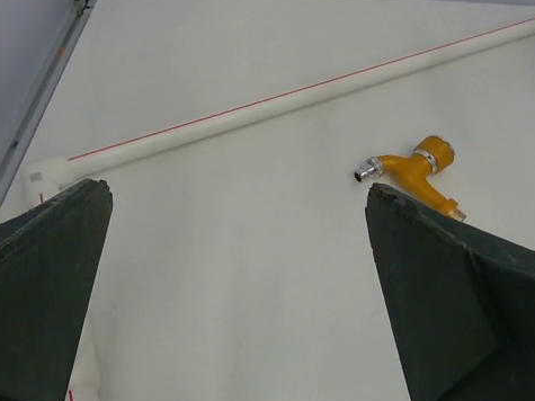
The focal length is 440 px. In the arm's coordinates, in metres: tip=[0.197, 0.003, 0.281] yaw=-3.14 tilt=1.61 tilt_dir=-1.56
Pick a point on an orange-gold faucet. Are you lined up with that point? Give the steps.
Orange-gold faucet: at (434, 154)
Going straight down, the gripper lands at: (228, 388)
Offset right in the picture ≈ 0.215 m
Offset up in the picture ≈ 0.217 m
Picture right, in the arm's axes = (cos(yaw), sin(yaw)) = (cos(-3.14), sin(-3.14)) = (-1.000, -0.002)
Picture up, in the arm's axes = (-sin(yaw), cos(yaw)) = (0.002, -1.000)
Move = offset right · picture right + offset up · picture up = 0.215 · (-1.000, -0.002) + 0.217 · (0.002, -1.000) = (-0.215, -0.217) m
Target = tip + move = (0.197, 0.003) + (-0.215, -0.217) = (-0.018, -0.214) m
Distance to move = √((-0.215)² + (-0.217)²) = 0.305 m
Lined up (within 0.02 m)? 0.305 ≥ 0.02, so no
